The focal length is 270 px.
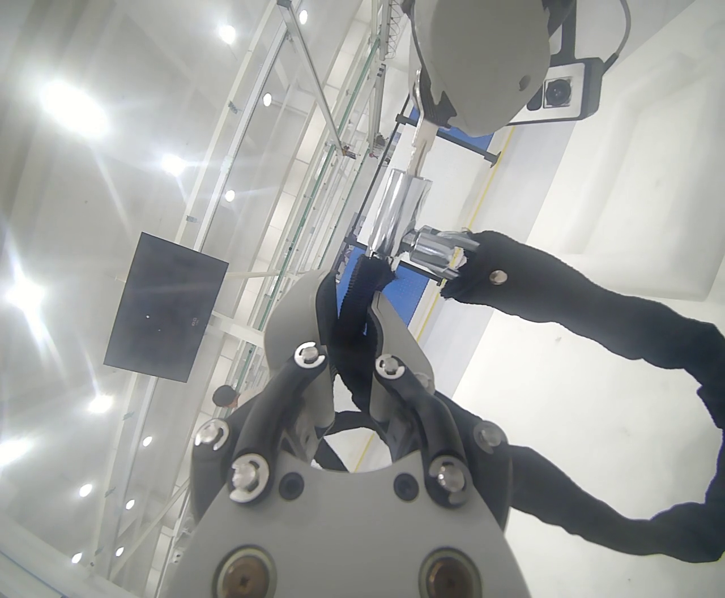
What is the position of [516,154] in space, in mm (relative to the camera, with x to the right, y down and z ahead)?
(1588, -1385, 2519)

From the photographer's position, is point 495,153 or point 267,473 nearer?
point 267,473

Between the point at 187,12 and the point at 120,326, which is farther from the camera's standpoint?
the point at 187,12

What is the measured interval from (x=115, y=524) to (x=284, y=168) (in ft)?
22.26

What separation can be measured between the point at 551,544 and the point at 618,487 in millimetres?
86

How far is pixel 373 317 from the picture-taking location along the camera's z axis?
0.12 metres

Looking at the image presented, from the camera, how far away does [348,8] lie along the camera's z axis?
14.615 feet

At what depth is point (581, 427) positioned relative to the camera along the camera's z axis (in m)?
0.25

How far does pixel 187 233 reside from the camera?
3873mm

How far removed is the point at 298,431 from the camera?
0.263 ft

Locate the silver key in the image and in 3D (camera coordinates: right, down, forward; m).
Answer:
(422, 145), at (0.028, -0.061, 0.105)

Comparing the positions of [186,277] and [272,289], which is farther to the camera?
[272,289]

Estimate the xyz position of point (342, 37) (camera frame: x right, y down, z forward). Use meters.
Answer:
(-0.165, -4.769, 4.660)

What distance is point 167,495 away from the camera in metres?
4.80

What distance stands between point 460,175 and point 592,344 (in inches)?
130.33

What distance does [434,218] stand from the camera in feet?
10.26

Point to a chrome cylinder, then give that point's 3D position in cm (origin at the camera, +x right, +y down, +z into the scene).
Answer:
[394,210], at (1.8, -3.7, 11.2)

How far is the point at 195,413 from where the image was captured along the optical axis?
4.77 metres

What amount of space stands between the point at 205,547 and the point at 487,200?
3308 mm
